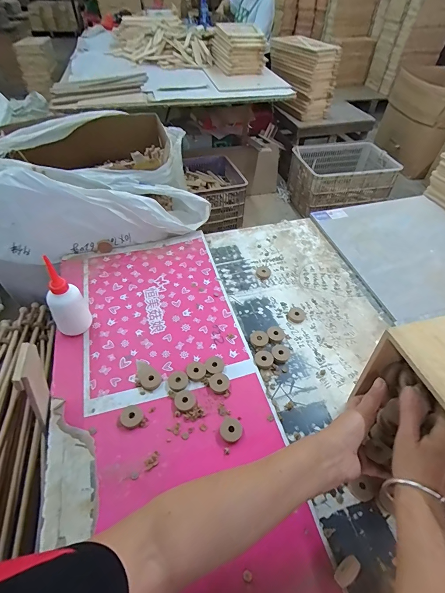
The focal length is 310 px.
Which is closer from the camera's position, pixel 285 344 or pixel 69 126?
pixel 285 344

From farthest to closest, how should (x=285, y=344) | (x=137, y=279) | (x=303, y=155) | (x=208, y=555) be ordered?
(x=303, y=155) > (x=137, y=279) > (x=285, y=344) > (x=208, y=555)

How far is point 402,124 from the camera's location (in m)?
2.171

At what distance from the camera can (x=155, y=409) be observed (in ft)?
1.667

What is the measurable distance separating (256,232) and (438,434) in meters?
0.596

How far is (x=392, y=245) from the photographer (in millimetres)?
791

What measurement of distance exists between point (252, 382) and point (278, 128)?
2086 mm

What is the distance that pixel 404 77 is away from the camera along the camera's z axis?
2.089m

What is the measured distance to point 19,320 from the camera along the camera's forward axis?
2.670 ft

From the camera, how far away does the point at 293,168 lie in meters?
1.985

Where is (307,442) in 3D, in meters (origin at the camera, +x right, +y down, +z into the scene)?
(0.103, 0.176, 0.370)

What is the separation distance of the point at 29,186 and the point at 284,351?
24.40 inches

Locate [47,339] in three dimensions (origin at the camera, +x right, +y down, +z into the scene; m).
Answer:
(-0.457, 0.111, 0.801)

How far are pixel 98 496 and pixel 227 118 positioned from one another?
6.663 feet

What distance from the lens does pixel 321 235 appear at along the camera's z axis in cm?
82.4

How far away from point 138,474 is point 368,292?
0.586m

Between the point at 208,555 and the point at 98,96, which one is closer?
the point at 208,555

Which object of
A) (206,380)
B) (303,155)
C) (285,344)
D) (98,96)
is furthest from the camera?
(303,155)

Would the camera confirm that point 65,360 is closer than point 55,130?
Yes

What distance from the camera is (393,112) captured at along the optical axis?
2231 mm

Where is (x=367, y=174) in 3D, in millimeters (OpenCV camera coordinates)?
(845, -710, 1790)

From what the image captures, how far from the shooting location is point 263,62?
5.399 ft

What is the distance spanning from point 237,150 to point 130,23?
3.310 ft
